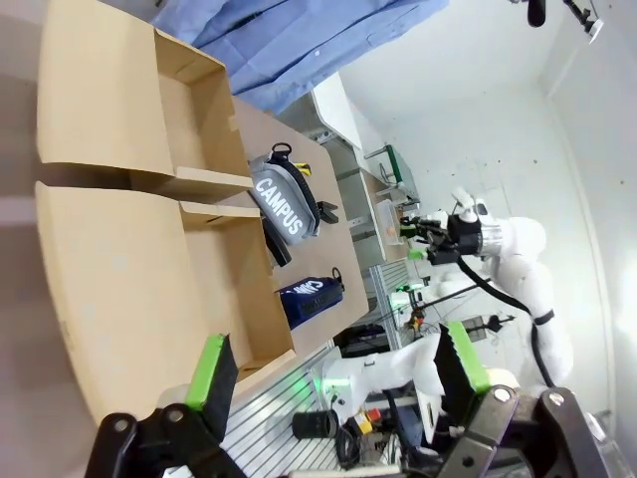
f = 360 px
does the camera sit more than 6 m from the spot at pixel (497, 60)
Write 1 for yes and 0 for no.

0

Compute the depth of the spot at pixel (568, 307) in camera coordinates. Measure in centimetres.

277.4 cm or so.

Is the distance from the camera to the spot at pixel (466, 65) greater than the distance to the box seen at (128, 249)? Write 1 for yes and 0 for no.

1

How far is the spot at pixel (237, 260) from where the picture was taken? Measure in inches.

Its depth is about 23.7 in.

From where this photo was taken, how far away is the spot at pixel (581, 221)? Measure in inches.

Looks like 109.4 in.

